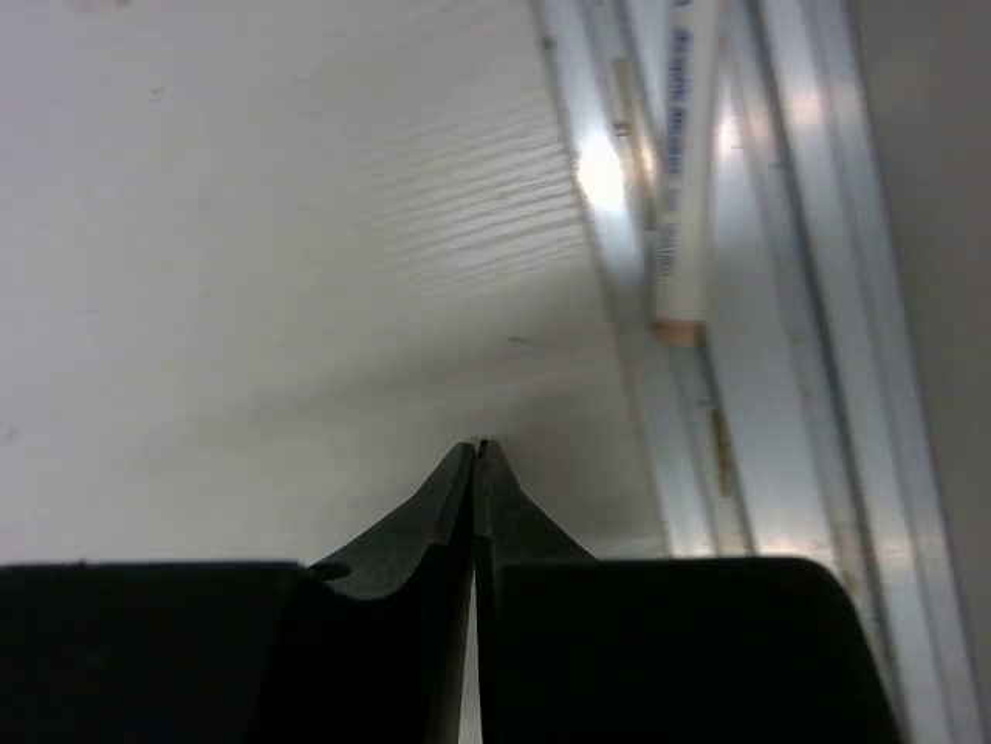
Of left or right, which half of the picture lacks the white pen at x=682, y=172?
left
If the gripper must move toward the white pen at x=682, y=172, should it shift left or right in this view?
right
